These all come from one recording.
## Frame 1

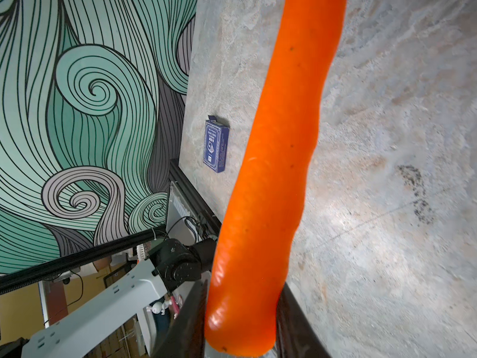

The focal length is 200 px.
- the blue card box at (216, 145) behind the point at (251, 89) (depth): 6.9cm
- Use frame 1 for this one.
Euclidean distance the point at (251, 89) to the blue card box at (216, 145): 12.3cm
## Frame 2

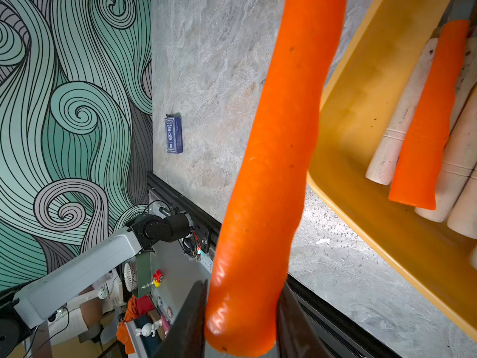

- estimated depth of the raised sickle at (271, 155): 7.1cm
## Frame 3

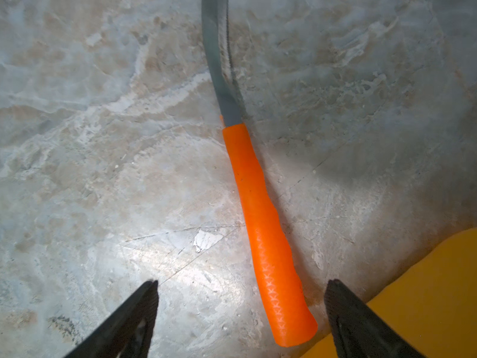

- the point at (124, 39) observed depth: 12.7cm
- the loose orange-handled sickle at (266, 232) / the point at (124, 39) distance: 14.8cm
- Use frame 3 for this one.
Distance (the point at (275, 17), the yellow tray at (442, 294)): 17.9cm
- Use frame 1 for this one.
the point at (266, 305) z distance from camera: 7.3cm
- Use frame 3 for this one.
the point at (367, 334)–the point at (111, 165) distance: 16.1cm
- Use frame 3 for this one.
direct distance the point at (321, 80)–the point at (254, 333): 18.6cm
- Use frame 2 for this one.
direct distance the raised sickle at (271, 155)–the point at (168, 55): 60.0cm
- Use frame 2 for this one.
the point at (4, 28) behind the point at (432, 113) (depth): 27.6cm
